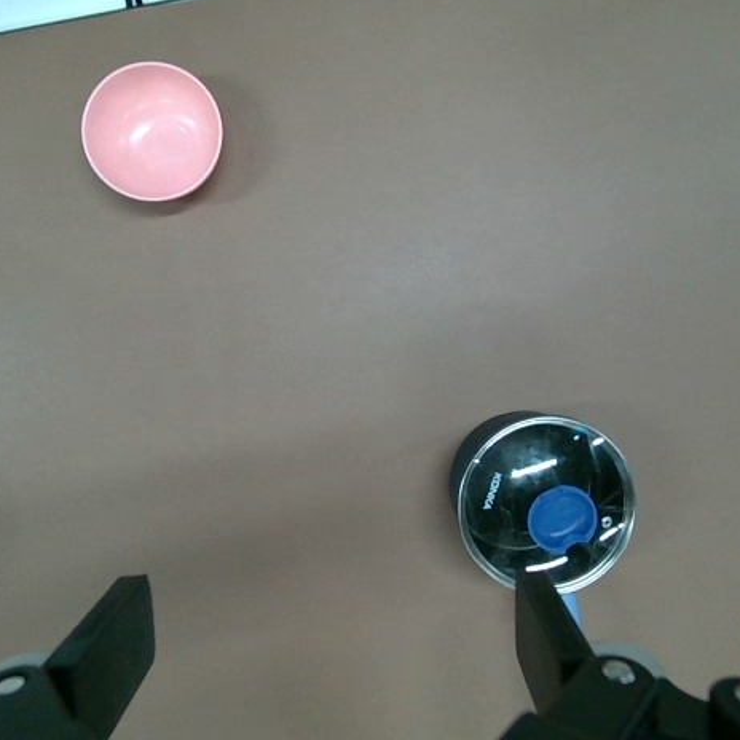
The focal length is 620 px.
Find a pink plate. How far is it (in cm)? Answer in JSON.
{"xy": [150, 122], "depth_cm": 63.8}
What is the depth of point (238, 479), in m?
0.66
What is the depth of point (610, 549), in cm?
58.6
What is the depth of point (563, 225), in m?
0.66
